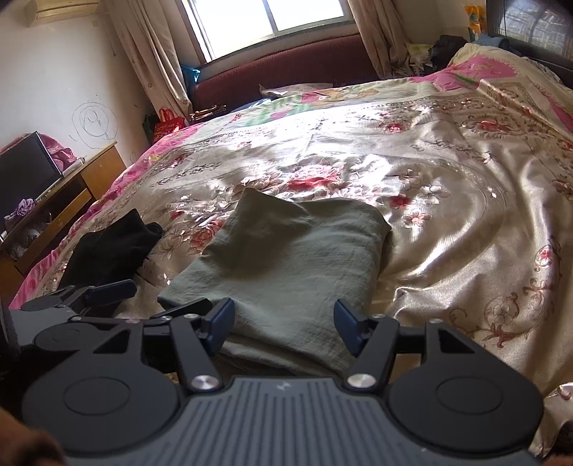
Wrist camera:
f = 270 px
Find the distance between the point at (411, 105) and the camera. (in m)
0.637 metres
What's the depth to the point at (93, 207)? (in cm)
83.4 centimetres
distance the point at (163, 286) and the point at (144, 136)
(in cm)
253.0 centimetres
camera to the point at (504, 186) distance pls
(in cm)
29.9 centimetres
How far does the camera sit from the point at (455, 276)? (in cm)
23.2 centimetres
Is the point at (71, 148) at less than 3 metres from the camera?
yes
